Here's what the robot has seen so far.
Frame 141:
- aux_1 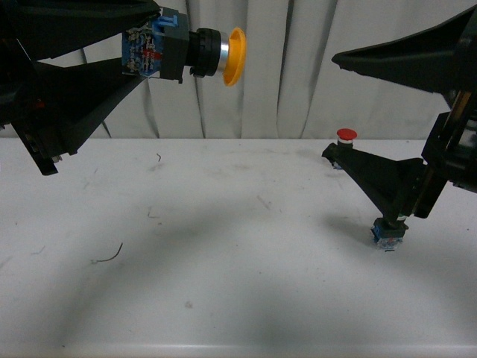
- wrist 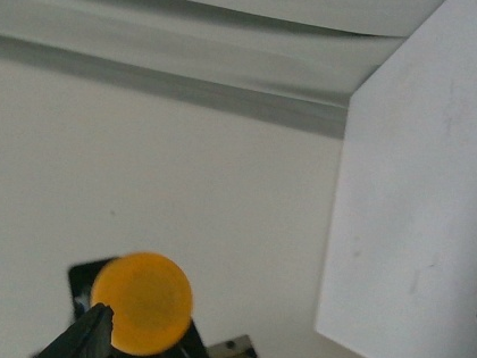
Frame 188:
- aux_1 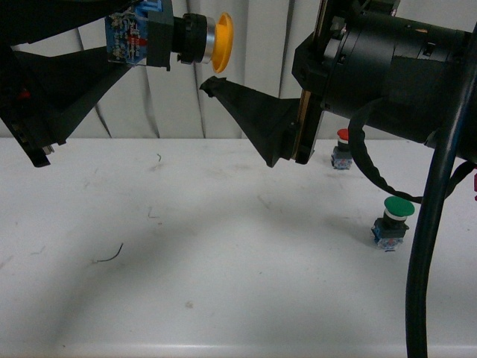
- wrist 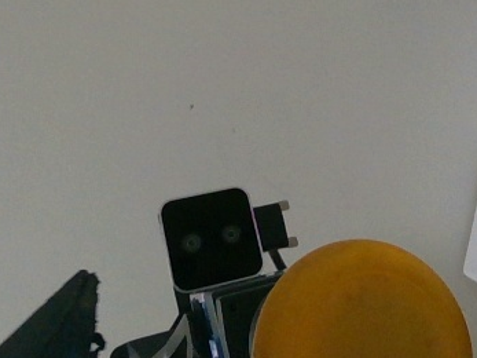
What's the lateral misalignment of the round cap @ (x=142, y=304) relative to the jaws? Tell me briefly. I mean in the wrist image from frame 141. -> About 5 centimeters left, I think.
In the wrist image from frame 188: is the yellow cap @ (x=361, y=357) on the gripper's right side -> Yes
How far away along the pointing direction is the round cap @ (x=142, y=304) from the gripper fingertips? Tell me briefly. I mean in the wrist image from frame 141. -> 6 centimeters or so.
